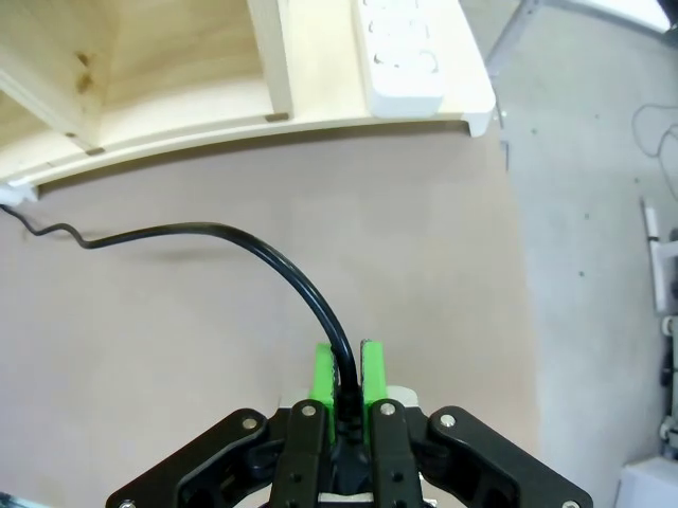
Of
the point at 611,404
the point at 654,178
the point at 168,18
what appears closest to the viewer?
the point at 168,18

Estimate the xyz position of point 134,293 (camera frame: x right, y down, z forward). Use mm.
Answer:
(-217, 33, 367)

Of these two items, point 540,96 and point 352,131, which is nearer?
point 352,131

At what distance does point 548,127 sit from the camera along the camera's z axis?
1383mm

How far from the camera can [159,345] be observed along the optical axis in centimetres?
36.1

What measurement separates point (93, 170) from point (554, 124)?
163.9 cm

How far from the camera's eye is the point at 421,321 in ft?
1.229

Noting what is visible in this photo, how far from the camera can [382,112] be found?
0.341 metres

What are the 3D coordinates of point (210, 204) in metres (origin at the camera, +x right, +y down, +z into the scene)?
(-0.135, -0.060, 0.383)

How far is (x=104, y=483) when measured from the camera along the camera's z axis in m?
0.334

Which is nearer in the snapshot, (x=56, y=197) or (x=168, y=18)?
(x=168, y=18)

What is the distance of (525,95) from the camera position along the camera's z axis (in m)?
1.397

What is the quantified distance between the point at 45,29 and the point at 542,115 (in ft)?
5.485

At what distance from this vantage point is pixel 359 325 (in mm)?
372

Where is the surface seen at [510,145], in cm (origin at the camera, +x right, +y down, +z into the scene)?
(66.7, -45.8, 136.0)

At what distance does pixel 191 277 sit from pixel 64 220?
18.8 centimetres

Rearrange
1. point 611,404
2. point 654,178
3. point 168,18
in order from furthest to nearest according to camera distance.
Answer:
point 654,178
point 611,404
point 168,18

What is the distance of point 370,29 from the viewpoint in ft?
1.053

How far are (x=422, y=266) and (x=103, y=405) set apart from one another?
37.8 centimetres

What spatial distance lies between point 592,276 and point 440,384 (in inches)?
51.59

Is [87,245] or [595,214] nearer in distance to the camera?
[87,245]

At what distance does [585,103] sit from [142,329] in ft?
6.212

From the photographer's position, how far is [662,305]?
129.8 centimetres
